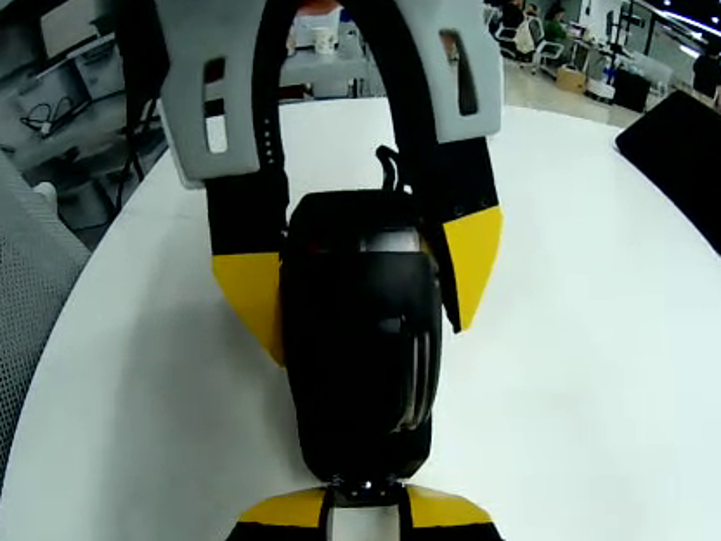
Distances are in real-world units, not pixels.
What's the straight distance from the spot at [186, 392] over to the spot at [532, 87]? Roughly is fine. 4319 mm
Determine whether the spot at [186, 392] is located at a distance greater than 300 mm from the camera. (Y/N) N
Compute the depth of the spot at [194, 208] in camera coordinates. Roughly is fine. 267 mm
What's the distance from my viewpoint to the spot at [532, 87]? Roughly is fine. 3369 mm
farther from camera: the spot at [207, 385] than the spot at [165, 236]? (Y/N) N
depth from camera for the spot at [510, 234]
Roughly is fine. 237 mm
